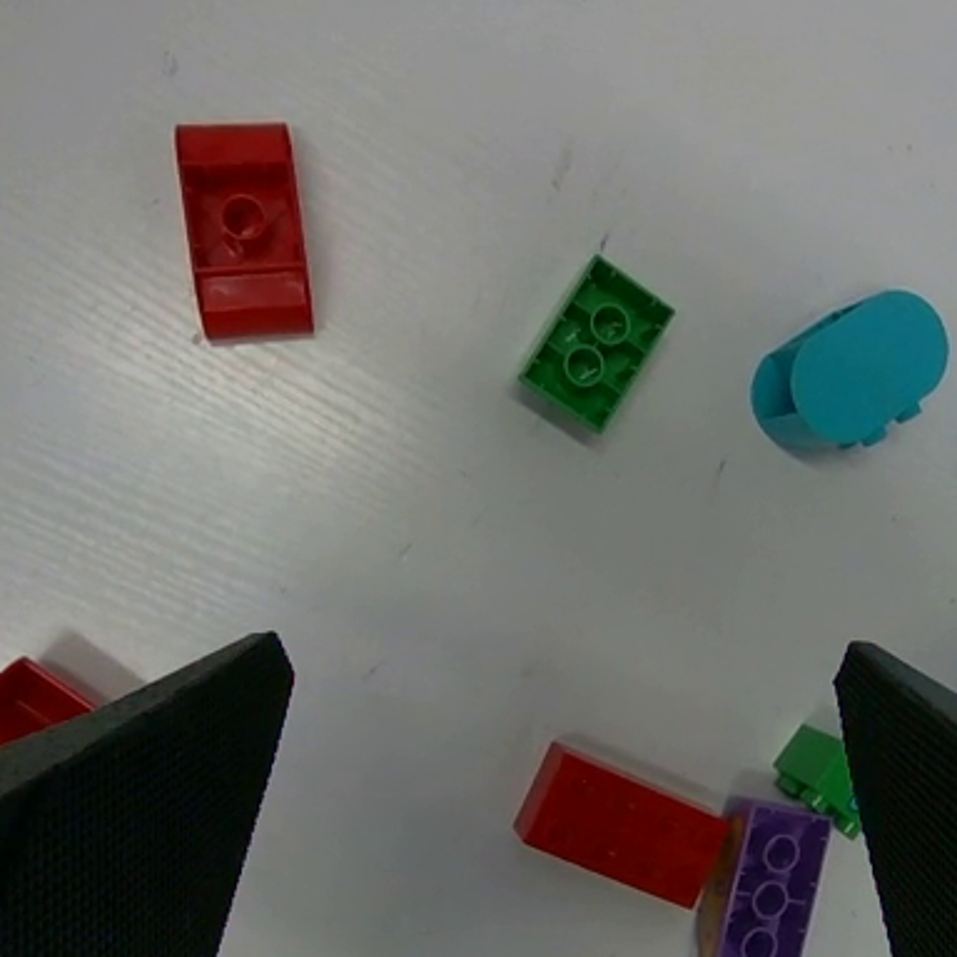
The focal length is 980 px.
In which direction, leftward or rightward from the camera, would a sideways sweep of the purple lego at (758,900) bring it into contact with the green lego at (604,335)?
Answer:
leftward
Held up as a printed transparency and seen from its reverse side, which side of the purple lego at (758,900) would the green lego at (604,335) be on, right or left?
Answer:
right
